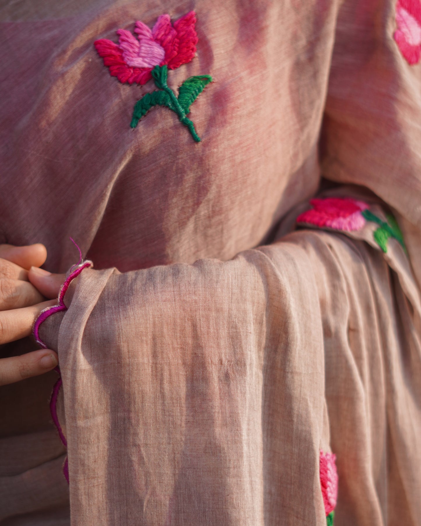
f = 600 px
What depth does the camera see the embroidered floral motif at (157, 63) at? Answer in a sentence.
The embroidered floral motif at (157, 63) lies at roughly 33.2 cm from the camera.
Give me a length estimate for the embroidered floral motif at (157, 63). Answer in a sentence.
Taking its longest dimension, the embroidered floral motif at (157, 63) measures about 7.3 cm.
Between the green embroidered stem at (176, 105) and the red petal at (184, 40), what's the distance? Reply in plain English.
Straight-line distance, the green embroidered stem at (176, 105) to the red petal at (184, 40): 3.9 cm.
